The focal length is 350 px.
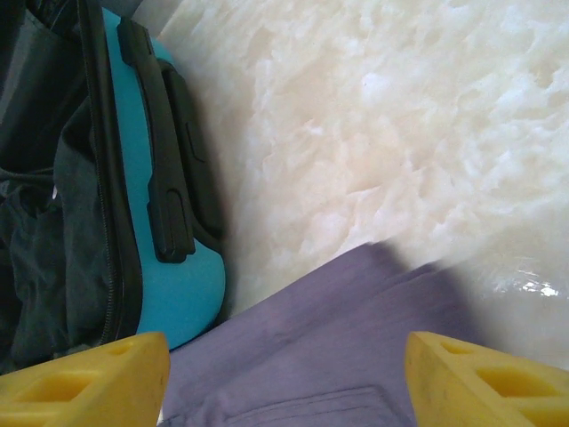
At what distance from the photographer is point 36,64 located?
357mm

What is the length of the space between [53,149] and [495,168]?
501 mm

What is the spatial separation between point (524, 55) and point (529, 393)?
17.2 cm

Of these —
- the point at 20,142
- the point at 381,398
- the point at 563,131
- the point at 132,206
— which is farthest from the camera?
the point at 20,142

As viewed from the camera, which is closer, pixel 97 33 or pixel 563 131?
pixel 563 131

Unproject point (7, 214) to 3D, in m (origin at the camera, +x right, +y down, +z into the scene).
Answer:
(-0.365, -0.003, 0.455)

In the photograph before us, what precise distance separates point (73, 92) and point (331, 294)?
37.4cm

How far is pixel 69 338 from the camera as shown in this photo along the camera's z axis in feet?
1.185

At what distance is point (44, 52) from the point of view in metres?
0.346

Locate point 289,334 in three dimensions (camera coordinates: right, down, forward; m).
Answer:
(0.003, 0.073, 0.220)

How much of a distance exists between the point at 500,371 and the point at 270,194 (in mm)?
212

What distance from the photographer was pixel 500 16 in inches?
7.17

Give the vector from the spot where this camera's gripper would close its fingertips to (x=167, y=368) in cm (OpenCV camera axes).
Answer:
(-3.3, 0.6, 0.2)

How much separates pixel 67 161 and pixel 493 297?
0.357 meters

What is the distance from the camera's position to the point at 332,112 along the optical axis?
24.2 cm

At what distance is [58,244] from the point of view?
1.283ft

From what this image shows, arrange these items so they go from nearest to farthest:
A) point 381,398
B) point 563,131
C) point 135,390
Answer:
point 135,390
point 563,131
point 381,398

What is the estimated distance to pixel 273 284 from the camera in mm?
258

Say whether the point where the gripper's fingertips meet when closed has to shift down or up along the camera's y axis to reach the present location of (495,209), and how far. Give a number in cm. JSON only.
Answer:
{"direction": "up", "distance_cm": 3.9}

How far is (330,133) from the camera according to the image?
242 millimetres

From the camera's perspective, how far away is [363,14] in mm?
235

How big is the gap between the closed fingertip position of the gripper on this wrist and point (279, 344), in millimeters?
137

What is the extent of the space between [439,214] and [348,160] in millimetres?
69

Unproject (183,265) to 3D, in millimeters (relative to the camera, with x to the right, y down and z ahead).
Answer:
(-66, 32, 230)

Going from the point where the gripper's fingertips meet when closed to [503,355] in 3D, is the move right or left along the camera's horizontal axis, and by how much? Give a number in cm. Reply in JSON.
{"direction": "right", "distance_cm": 4.7}

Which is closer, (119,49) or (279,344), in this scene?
(279,344)
